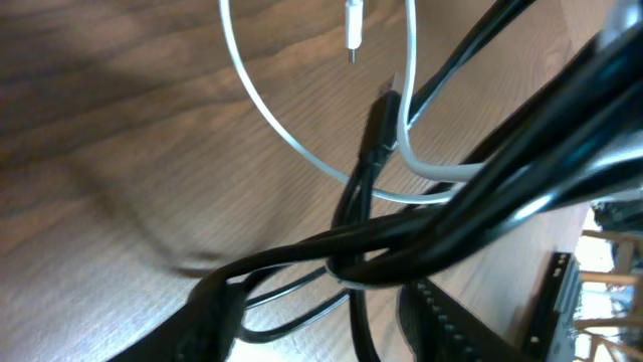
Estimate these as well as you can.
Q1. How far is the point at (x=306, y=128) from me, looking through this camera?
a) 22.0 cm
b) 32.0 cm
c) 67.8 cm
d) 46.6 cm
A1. a

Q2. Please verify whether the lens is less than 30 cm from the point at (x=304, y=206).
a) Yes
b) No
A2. a

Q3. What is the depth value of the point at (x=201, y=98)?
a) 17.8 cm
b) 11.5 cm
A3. a

